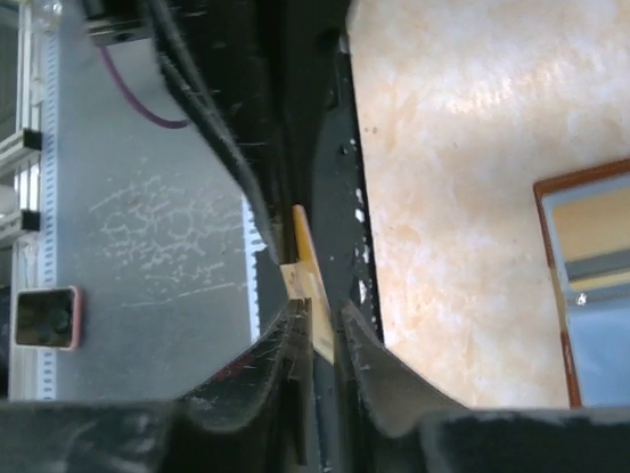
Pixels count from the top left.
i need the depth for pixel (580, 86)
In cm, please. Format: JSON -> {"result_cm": 31.4}
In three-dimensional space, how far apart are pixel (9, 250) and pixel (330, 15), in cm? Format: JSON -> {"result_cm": 77.5}
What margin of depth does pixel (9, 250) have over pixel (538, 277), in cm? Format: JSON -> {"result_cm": 43.1}
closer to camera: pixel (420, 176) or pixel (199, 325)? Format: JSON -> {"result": "pixel (420, 176)"}
